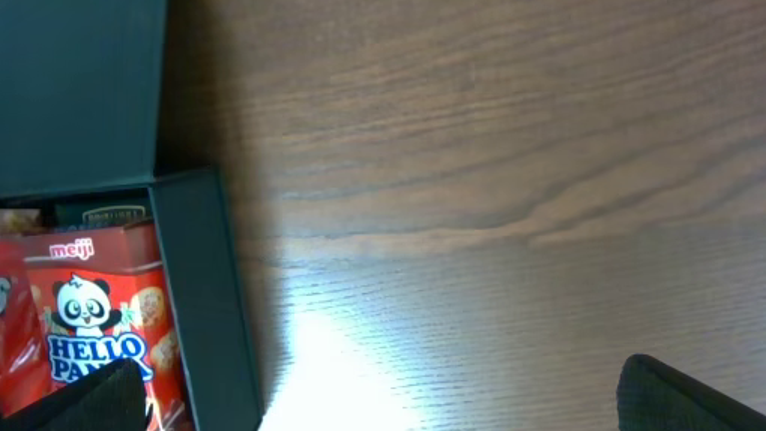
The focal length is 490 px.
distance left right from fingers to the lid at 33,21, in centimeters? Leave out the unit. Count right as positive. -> -18.6
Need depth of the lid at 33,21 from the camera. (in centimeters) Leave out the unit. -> 26.1
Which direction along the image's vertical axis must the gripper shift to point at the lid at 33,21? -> up
